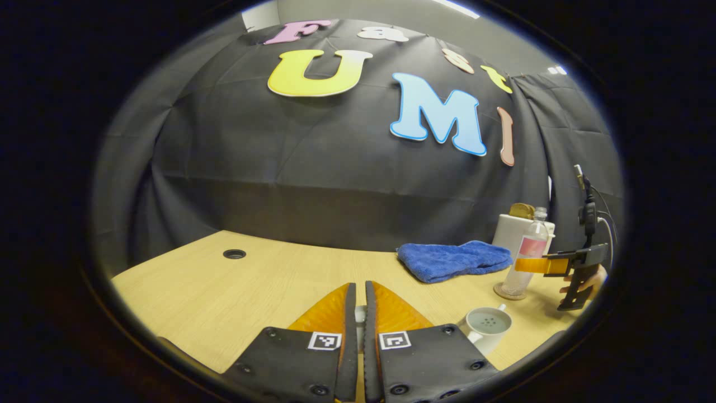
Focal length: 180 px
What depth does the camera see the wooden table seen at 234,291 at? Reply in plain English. The distance from the camera to the wooden table seen at 234,291 is 20.3 cm.
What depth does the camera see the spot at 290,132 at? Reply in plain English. The distance from the camera to the spot at 290,132 is 45.0 cm.
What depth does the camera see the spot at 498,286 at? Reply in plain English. The distance from the camera to the spot at 498,286 is 26.9 cm.
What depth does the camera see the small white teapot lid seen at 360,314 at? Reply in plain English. The distance from the camera to the small white teapot lid seen at 360,314 is 9.0 cm.
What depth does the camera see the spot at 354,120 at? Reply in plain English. The distance from the camera to the spot at 354,120 is 47.2 cm.
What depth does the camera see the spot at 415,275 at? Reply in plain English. The distance from the camera to the spot at 415,275 is 36.0 cm.
